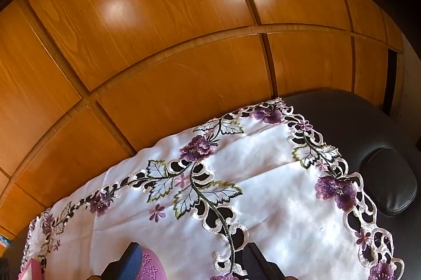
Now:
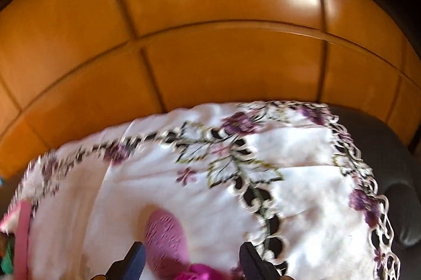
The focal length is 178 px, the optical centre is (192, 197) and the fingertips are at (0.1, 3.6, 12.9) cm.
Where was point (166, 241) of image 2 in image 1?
[146, 273]
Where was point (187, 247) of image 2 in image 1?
[165, 275]
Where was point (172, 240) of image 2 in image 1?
[150, 271]
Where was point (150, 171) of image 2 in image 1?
[128, 214]
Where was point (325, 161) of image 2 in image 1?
[284, 159]
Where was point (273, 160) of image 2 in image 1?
[230, 176]
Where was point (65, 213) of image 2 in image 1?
[69, 263]
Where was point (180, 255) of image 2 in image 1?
out of view
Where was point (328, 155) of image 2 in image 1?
[287, 152]
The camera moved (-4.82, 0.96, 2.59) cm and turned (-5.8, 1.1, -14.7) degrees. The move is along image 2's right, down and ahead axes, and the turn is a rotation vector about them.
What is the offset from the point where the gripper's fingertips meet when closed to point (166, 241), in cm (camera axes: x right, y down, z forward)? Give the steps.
Match in image 1: (146, 273)
Lens distortion: too large to triangulate
Estimated depth: about 15.8 cm
Right of the camera = (x - centre x) * depth / focal length = (166 - 192) * 15.8 / 178 = -2.3 cm
Down from the camera = (y - centre y) * depth / focal length = (241 - 197) * 15.8 / 178 = 3.9 cm
From the fingertips = (right, down, depth) - fingertips = (-2.3, 3.9, 15.8) - (0.1, 3.6, 12.9) = (-2.4, 0.3, 2.9) cm
Would the fingertips close on that exact spot? no
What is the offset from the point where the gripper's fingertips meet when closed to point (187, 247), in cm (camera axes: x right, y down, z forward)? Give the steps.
Match in image 1: (165, 275)
Lens distortion: too large to triangulate
Estimated depth: about 16.2 cm
Right of the camera: about -0.5 cm
Down from the camera: about 4.8 cm
From the fingertips = (right, down, depth) - fingertips = (-0.5, 4.8, 16.2) - (0.1, 3.6, 12.9) = (-0.6, 1.2, 3.3) cm
Would the fingertips close on that exact spot? no
